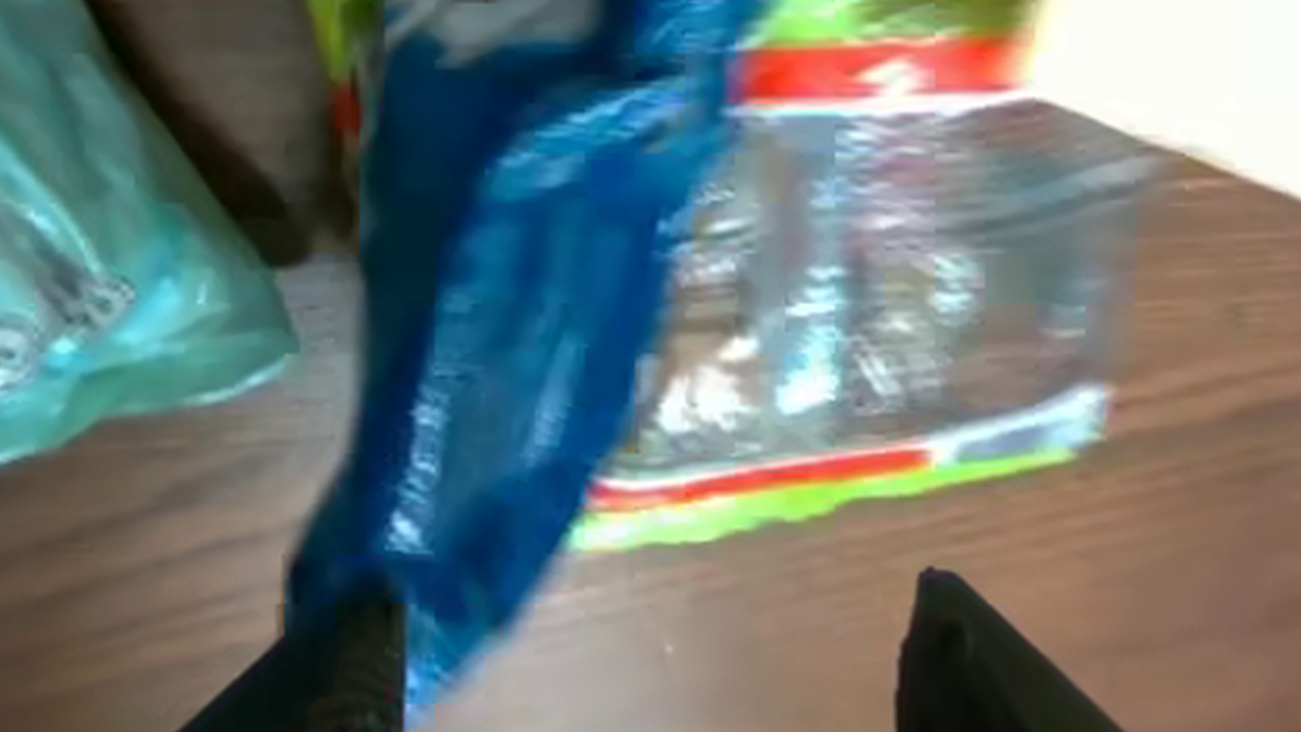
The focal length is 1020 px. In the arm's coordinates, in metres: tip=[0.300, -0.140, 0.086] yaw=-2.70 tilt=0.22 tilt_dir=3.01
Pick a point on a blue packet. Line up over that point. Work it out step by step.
Blue packet: pixel (526, 330)
Where the gripper would land: (530, 171)
Error right in the image ~ -0.005 m
Error up in the image ~ 0.015 m (measured parallel to the ground, though from here the point appears below the landing spot)
Image right, in the arm's axes = (cos(yaw), sin(yaw)) = (cos(-2.70), sin(-2.70)) = (-0.904, -0.427)
Image up, in the arm's axes = (-sin(yaw), cos(yaw)) = (0.427, -0.904)
Move = error right * image right + error up * image up = -0.005 * (-0.904, -0.427) + 0.015 * (0.427, -0.904) = (0.011, -0.011) m
New position = tip + move = (0.300, -0.140) + (0.011, -0.011) = (0.311, -0.151) m
Length of the move = sqrt(0.011**2 + (-0.011)**2) = 0.016 m
Lined up before the move (within 0.02 m)? 0.016 < 0.02, so yes
